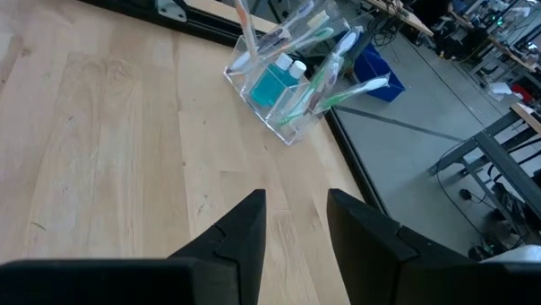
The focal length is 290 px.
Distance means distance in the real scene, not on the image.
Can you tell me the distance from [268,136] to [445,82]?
535.3cm

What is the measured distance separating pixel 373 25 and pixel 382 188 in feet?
5.441

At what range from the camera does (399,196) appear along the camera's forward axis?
83.17 inches

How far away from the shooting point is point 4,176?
0.844 ft

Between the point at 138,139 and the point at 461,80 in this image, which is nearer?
the point at 138,139

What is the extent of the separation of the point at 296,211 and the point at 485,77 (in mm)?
6340

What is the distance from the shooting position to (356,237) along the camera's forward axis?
79 millimetres

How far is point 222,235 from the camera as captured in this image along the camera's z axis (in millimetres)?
69

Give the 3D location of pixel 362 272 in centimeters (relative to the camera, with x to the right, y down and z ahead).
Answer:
(2.4, 3.2, 7.7)

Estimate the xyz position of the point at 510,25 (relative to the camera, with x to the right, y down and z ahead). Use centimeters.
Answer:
(396.0, -208.9, 475.3)

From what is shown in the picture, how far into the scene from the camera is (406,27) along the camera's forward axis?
2864 millimetres

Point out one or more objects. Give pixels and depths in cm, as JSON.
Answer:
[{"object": "cup", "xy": [294, 77], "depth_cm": 47.3}]

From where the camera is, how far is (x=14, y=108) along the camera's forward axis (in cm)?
29.9

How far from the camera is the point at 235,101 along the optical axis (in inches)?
19.15

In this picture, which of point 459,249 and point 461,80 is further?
point 461,80

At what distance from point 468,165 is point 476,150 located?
14.7cm

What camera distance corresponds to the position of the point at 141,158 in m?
0.336

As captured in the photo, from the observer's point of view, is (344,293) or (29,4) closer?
(344,293)
